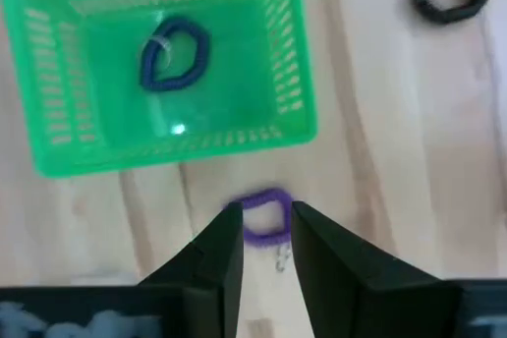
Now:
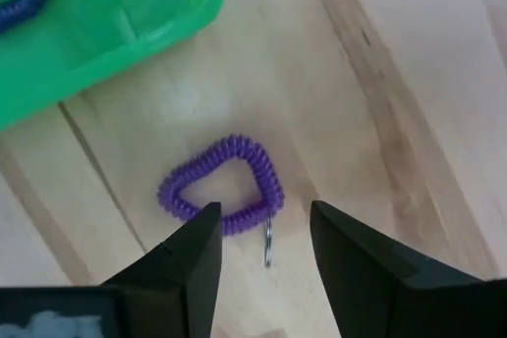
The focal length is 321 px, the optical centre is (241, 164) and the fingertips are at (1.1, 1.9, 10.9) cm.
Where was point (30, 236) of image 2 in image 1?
[121, 222]
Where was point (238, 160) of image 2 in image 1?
[275, 203]
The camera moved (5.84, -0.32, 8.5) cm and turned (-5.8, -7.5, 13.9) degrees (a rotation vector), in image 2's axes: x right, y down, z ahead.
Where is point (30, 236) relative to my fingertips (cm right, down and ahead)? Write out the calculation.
Same point in image 1: (121, 222)
Lens distortion: small
Without the rotation = (121, 222) rotated by (5.8, 7.5, -13.9) degrees = (181, 208)
Shift in x = 181 − 30 = 151 px
Pixels from centre = 181 − 241 = -60 px
Depth = (focal length × move right − pixels from centre × move ahead) ÷ shift = (321 × 5.84 − (-60) × 8.5) ÷ 151 = (1874.64 − (-510)) ÷ 151 = 2384.64 ÷ 151 = 15.8 cm
Right of the camera = (x − centre x) × depth ÷ focal length = (30 − 241) × 15.8 ÷ 321 = -10.4 cm
Down from the camera = (y − centre y) × depth ÷ focal length = (236 − 164) × 15.8 ÷ 321 = 3.5 cm
From the fingertips = (right, down, depth) − fingertips = (-10.4, 3.5, 15.8) − (1.1, 1.9, 10.9) = (-11.5, 1.6, 4.9) cm
Between the fingers? no
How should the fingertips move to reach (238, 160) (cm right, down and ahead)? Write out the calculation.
Same point in image 1: (275, 203)
Lens distortion: small
Without the rotation = (275, 203) rotated by (5.8, 7.5, -13.9) degrees = (322, 157)
Shift in x = 322 − 238 = 84 px
Pixels from centre = 322 − 241 = 81 px
Depth = (focal length × move right − pixels from centre × move ahead) ÷ shift = (321 × 5.84 − 81 × 8.5) ÷ 84 = (1874.64 − 688.5) ÷ 84 = 1186.14 ÷ 84 = 14.1 cm
Right of the camera = (x − centre x) × depth ÷ focal length = (238 − 241) × 14.1 ÷ 321 = -0.1 cm
Down from the camera = (y − centre y) × depth ÷ focal length = (160 − 164) × 14.1 ÷ 321 = -0.2 cm
From the fingertips = (right, down, depth) − fingertips = (-0.1, -0.2, 14.1) − (1.1, 1.9, 10.9) = (-1.2, -2.1, 3.2) cm
Between the fingers? no
